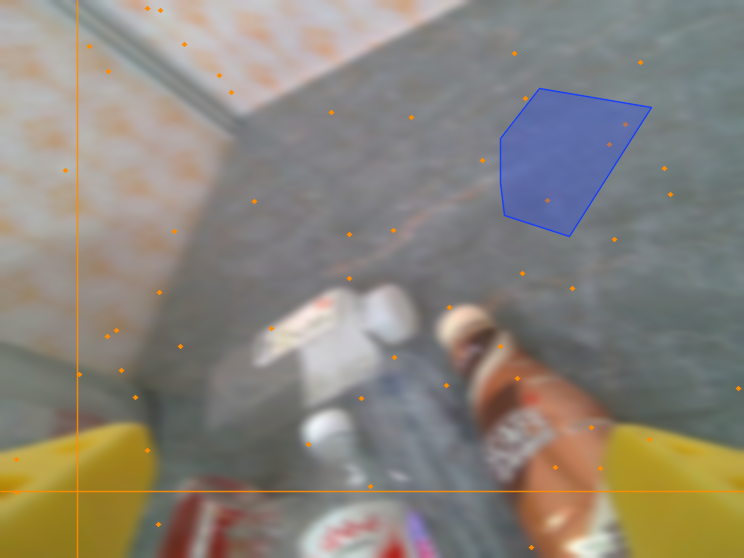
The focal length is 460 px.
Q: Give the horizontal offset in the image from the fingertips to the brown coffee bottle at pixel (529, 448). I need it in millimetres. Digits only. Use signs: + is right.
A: 63
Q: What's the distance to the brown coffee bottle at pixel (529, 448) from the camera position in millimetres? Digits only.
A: 188
